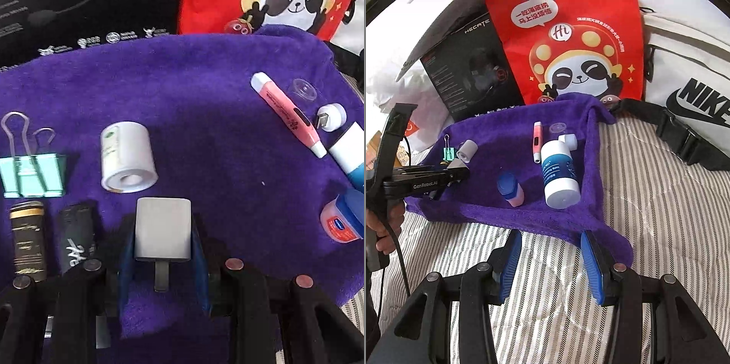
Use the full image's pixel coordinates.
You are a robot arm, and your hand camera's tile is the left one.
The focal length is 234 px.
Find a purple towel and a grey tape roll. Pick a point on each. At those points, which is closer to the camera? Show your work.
Purple towel: at (185, 93), depth ≈ 17.8 cm
Grey tape roll: at (127, 159), depth ≈ 11.9 cm
Depths: 11.9 < 17.8
Closer to the camera: grey tape roll
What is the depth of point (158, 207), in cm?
10.7
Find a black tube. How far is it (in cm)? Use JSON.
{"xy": [77, 239], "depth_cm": 11.3}
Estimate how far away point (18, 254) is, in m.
0.11
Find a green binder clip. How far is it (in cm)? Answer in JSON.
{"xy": [32, 173], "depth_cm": 12.5}
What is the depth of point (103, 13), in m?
0.17
